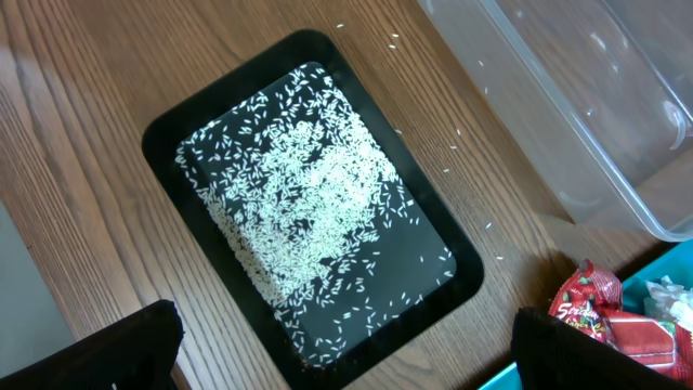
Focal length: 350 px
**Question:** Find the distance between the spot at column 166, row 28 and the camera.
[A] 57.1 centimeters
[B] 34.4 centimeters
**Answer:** [B]

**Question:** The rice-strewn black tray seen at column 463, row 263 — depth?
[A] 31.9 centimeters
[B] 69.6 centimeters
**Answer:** [A]

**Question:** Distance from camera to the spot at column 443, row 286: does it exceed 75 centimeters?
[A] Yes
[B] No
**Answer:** [B]

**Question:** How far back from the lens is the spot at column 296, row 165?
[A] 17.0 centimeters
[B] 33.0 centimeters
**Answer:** [B]

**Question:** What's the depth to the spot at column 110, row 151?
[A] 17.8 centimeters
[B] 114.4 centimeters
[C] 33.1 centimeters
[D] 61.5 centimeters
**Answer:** [C]

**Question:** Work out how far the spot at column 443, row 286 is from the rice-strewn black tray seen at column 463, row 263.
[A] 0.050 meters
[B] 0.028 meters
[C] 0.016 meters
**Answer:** [B]

